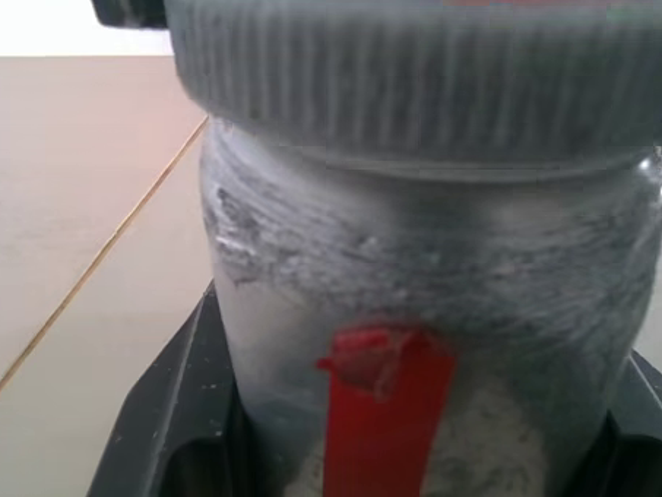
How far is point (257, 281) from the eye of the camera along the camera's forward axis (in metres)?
0.056

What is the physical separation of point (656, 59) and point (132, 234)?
1.233ft

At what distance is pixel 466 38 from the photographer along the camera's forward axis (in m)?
0.045

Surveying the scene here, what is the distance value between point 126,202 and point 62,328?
133 millimetres

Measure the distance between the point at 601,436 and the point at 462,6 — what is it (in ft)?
0.157

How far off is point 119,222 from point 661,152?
0.385 meters

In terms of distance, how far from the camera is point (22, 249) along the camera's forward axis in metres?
0.379

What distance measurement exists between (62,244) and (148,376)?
0.353 metres

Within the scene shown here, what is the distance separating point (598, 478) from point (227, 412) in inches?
1.62

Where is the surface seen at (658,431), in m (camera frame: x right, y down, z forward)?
(0.035, 0.020, 0.061)

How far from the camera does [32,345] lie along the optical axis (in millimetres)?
304

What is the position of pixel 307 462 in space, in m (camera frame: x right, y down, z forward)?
(-0.002, 0.022, 0.060)

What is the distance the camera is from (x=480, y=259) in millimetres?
55

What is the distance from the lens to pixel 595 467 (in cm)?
6.3

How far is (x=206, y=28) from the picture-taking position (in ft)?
0.169

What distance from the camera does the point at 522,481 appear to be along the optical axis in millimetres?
60

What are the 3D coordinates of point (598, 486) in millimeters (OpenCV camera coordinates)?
(29, 26, 63)

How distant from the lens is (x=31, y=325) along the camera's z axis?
31.7cm
